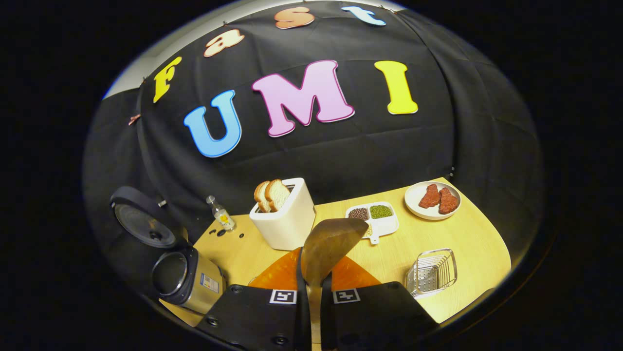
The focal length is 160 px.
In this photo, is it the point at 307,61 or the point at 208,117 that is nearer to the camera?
the point at 307,61

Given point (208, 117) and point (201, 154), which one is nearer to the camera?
point (208, 117)

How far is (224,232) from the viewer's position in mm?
584

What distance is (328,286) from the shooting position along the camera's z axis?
72 millimetres

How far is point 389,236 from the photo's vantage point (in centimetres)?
36.9

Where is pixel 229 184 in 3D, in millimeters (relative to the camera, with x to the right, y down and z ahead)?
(-404, 27, 693)

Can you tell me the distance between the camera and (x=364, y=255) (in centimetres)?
34.0

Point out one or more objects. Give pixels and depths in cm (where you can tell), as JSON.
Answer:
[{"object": "spoon", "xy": [331, 241], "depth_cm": 7.8}, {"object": "small bottle", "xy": [222, 214], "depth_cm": 54.3}, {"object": "wire holder", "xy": [433, 270]}]

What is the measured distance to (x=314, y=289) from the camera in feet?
0.243

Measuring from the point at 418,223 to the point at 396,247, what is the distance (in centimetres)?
11.5

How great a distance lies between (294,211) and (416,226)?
0.356 metres

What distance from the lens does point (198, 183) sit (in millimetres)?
684

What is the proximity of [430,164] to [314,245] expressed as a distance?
865 mm

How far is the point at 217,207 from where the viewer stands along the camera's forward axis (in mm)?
538

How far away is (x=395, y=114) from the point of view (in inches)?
22.09

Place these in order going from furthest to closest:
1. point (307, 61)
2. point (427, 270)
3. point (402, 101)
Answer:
1. point (402, 101)
2. point (307, 61)
3. point (427, 270)

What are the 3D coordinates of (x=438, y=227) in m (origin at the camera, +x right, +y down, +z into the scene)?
(0.353, 0.156, 0.314)

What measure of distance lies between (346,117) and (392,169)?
0.348 m
